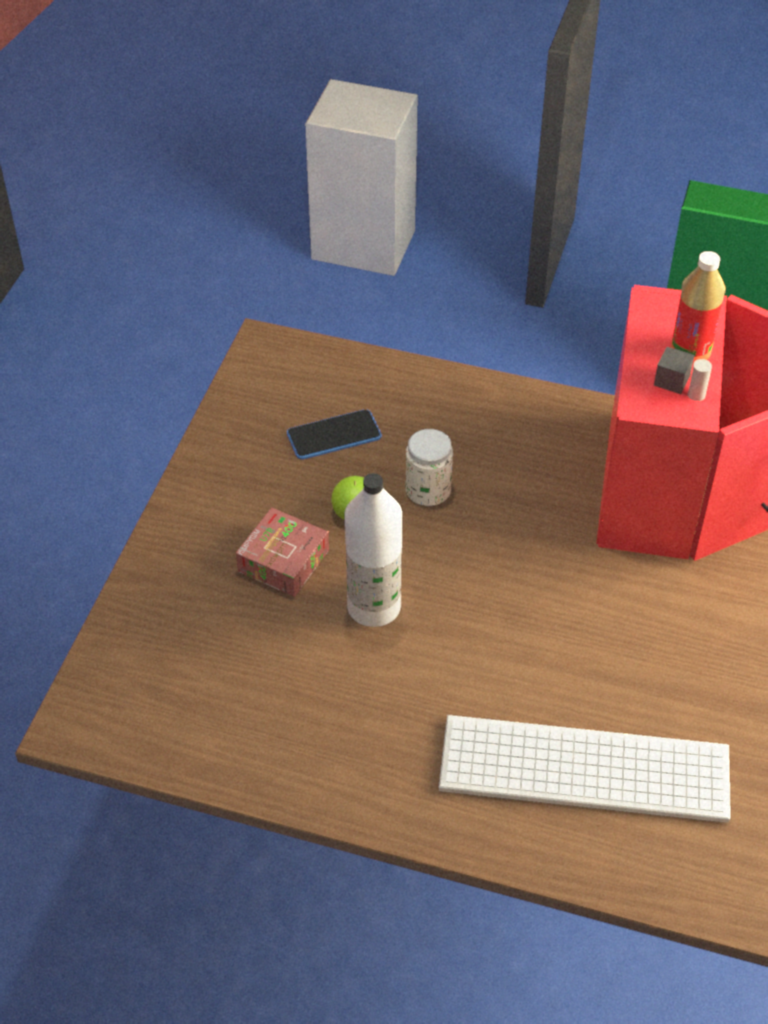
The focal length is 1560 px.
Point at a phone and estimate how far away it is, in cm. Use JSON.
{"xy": [333, 434], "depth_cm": 283.0}
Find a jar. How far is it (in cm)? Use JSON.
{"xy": [429, 467], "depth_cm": 265.1}
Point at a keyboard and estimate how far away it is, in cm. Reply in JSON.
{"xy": [586, 768], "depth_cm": 236.6}
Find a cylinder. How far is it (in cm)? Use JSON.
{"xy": [699, 380], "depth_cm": 242.3}
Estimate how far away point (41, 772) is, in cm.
340.7
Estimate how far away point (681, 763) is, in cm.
237.4
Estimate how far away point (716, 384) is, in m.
2.481
